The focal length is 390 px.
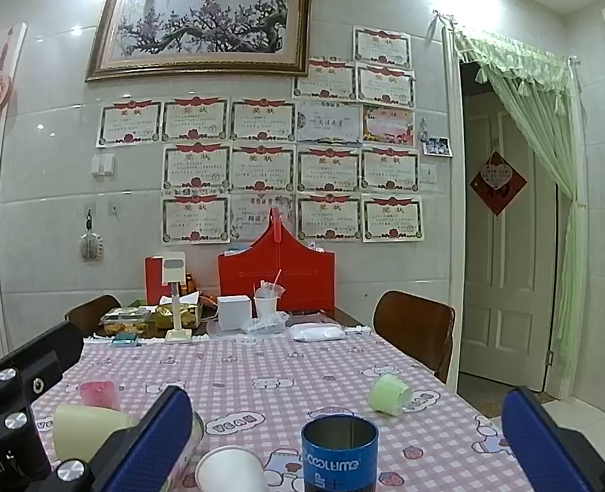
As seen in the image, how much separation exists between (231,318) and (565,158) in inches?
75.90

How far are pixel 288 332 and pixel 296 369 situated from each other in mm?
287

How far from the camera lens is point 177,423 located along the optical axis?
9.9 cm

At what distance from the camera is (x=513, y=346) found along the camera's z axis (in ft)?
7.224

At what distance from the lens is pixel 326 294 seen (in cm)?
139.1

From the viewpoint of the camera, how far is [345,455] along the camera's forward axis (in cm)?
26.9

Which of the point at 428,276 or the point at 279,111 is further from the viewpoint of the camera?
the point at 428,276

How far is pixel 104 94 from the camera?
1426 mm

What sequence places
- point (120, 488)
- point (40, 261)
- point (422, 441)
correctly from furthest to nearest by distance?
1. point (40, 261)
2. point (422, 441)
3. point (120, 488)

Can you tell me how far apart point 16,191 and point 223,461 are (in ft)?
5.407

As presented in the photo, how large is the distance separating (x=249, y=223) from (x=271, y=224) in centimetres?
19.0

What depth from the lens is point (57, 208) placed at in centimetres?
140.6

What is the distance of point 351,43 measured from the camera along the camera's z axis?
1591 millimetres

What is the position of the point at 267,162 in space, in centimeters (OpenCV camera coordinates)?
(-14.2, -33.5, 154.8)

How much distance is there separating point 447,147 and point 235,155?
0.947 m

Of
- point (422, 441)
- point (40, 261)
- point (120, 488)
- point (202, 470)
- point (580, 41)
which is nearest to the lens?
point (120, 488)

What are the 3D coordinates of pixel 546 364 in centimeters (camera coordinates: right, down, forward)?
(150.6, 71.8, 199.6)

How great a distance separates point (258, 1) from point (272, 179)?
0.845 meters

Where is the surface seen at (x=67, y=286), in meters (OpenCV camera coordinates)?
(-0.994, 0.147, 1.420)

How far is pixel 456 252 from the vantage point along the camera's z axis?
169.4 cm

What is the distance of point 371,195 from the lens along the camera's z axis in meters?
1.620

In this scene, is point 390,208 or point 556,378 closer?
point 390,208

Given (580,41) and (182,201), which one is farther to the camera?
(580,41)
